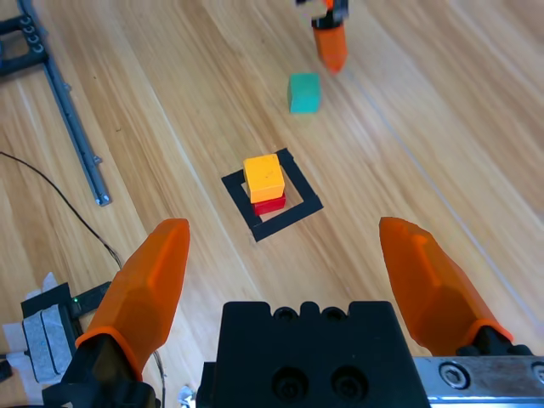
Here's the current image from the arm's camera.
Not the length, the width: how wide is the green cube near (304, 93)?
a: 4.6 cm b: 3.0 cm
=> a
